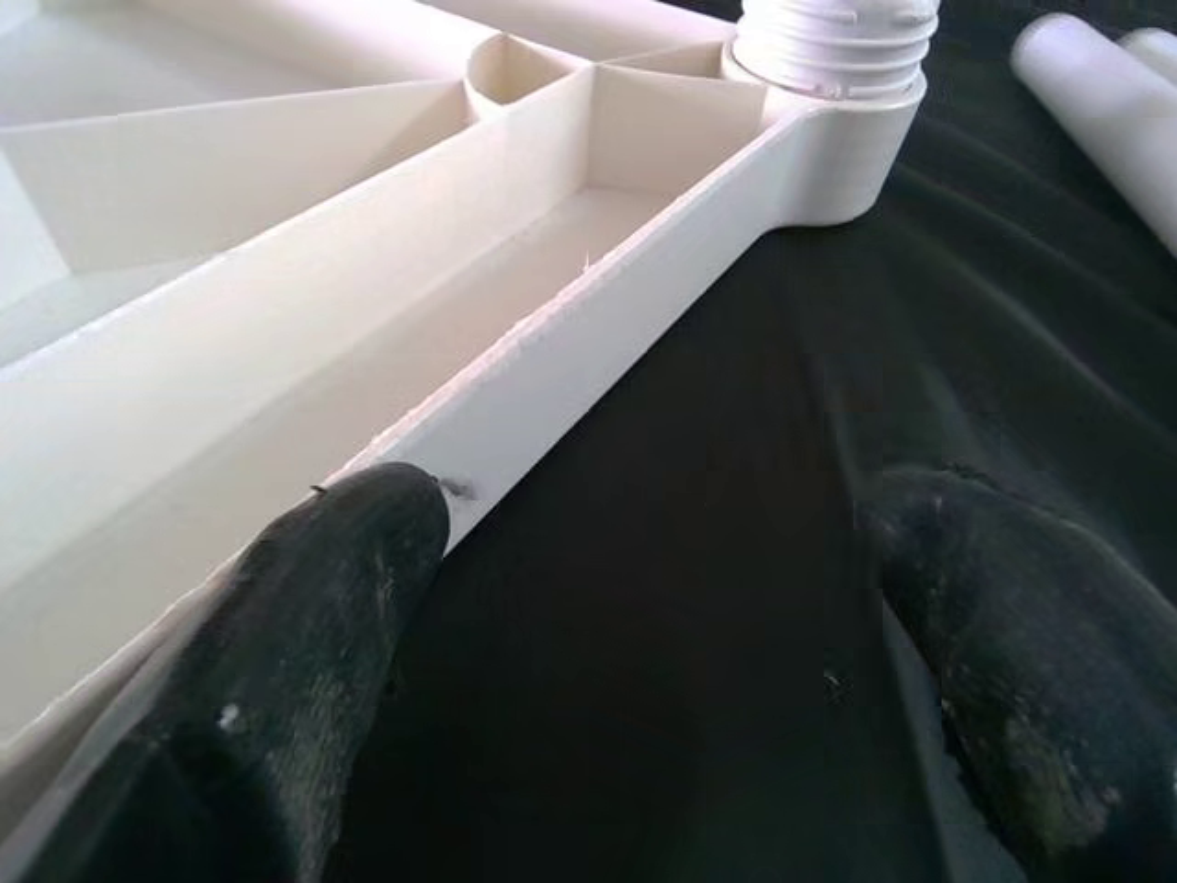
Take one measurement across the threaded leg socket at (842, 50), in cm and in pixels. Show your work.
True size ≈ 5.3 cm
Opposite edges: (727, 50), (927, 50)
Apparent size = 927 − 727 = 200 px
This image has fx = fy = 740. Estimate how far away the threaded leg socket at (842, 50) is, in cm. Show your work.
Depth = focal length × true size / apparent size = 740 × 5.3 / 200 = 19.6 cm
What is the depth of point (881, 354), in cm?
18.6
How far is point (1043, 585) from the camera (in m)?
0.069
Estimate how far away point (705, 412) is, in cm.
16.6
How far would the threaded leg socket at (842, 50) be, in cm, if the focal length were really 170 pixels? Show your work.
Depth = focal length × true size / apparent size = 170 × 5.3 / 200 = 4.5 cm
